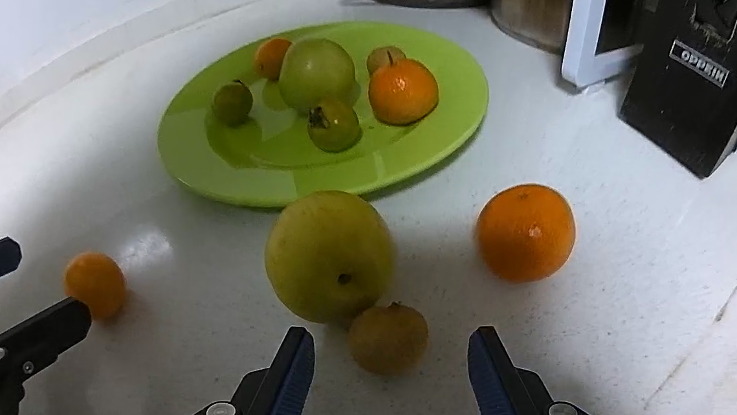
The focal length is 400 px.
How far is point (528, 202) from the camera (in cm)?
15.0
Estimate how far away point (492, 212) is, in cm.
15.8
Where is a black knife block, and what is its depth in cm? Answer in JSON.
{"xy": [708, 41], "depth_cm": 16.3}
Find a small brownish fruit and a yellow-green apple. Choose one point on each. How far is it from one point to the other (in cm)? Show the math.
Small brownish fruit: pixel (388, 338), depth ~ 13.0 cm
Yellow-green apple: pixel (329, 255), depth ~ 13.0 cm
Offset across the image ~ 3.4 cm
Depth offset = 13.0 - 13.0 = 0.0 cm
Distance = sqrt(offset across the image**2 + depth offset**2) = sqrt(3.4**2 + 0.0**2) = 3.4 cm
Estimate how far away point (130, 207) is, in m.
0.210
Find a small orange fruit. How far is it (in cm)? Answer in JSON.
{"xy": [96, 283], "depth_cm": 14.5}
